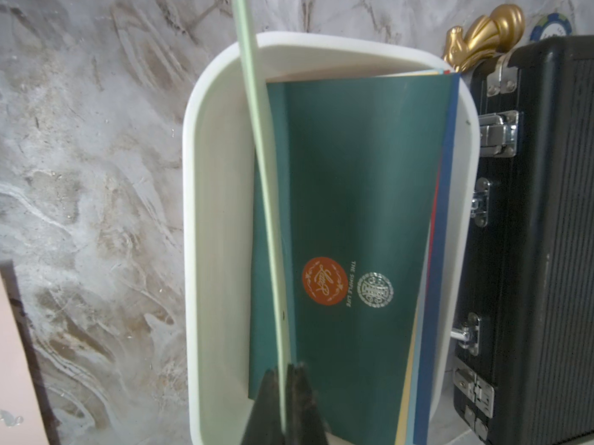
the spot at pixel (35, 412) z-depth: 199 mm
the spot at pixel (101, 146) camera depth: 178 mm
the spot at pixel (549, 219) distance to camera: 193 mm
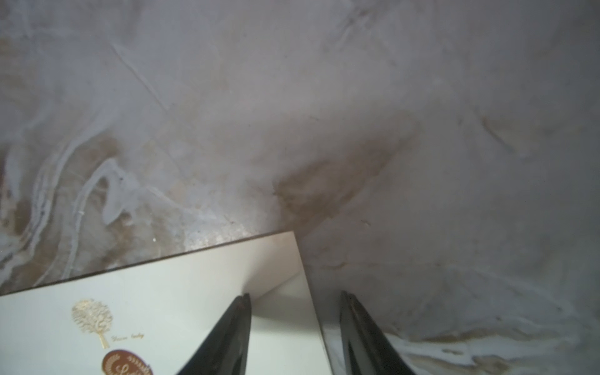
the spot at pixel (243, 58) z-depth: 77 mm
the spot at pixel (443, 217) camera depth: 82 mm
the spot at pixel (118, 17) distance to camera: 79 mm
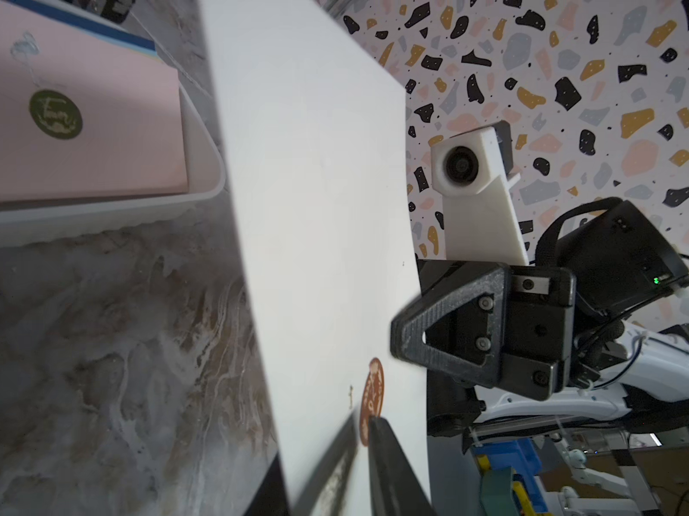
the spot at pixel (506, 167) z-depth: 170 mm
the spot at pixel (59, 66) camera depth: 208 mm
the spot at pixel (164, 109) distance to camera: 284 mm
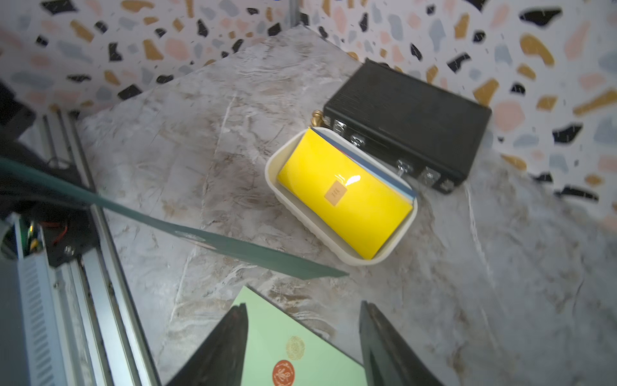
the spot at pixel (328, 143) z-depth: 384 mm
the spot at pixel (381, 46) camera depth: 581 mm
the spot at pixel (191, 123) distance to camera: 515 mm
